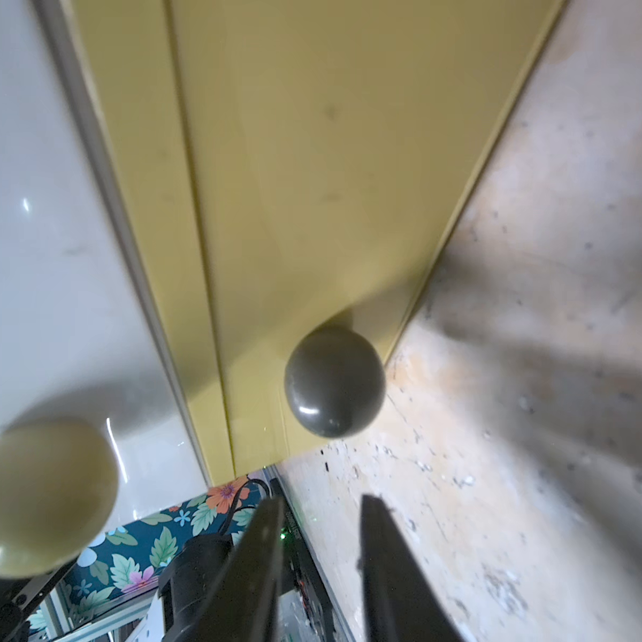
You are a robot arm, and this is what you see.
Query: A crop window starts centred on the image; to move it farther from the pale knob at (36, 500), should it slide left or right? Answer in JSON.
Result: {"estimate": "right"}
Query: If the photo were rotated a quarter turn counterclockwise, would the pale knob at (36, 500) end up nearer the bottom or top? Answer in JSON.
Result: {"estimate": "bottom"}
